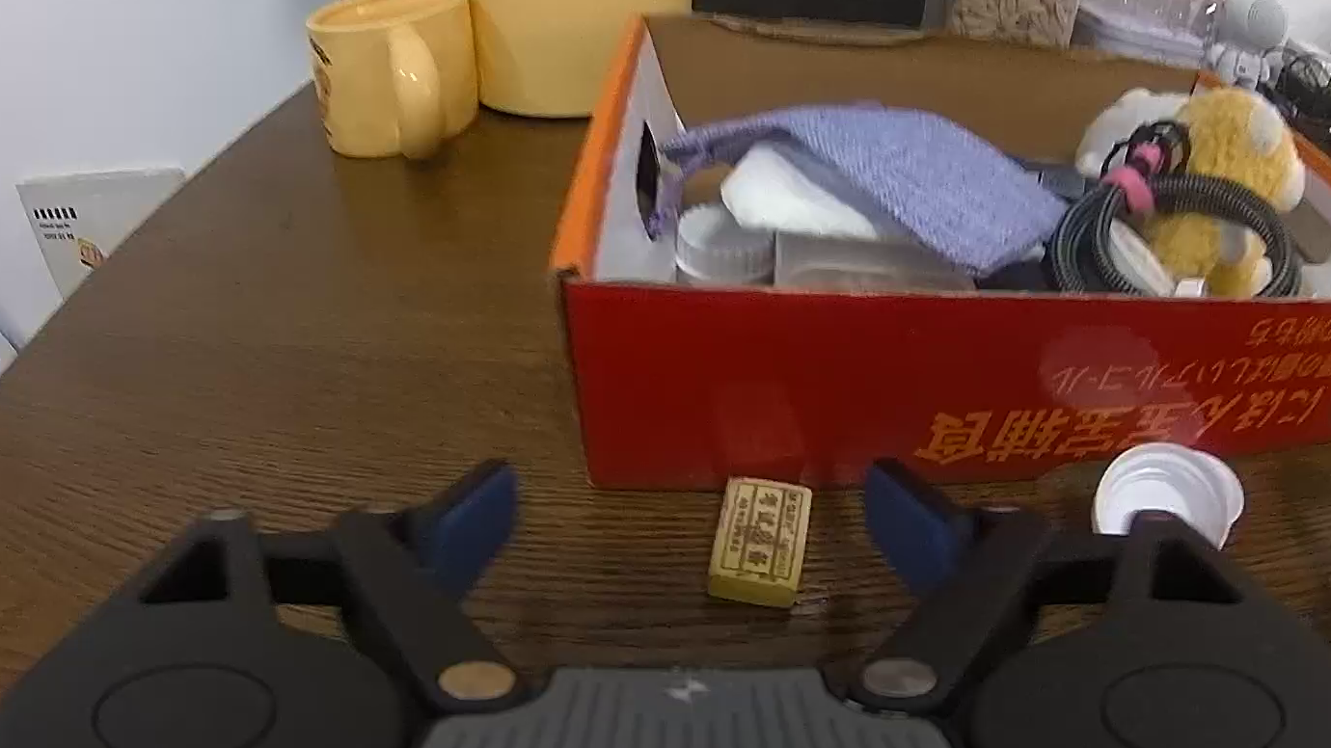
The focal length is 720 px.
To group a napkin with the purple cloth at (899,170), which side of the photo, right or left, should it be placed on?
[a] right
[b] left
=> a
Pushing the purple cloth at (899,170) from its right side in the image, would it travel toward the edge or the middle of the photo?
[a] the edge
[b] the middle
=> b
Would the centre of the photo get closer to the red cardboard box at (985,391) if the red cardboard box at (985,391) were nudged slightly rightward?
[a] no
[b] yes
=> a
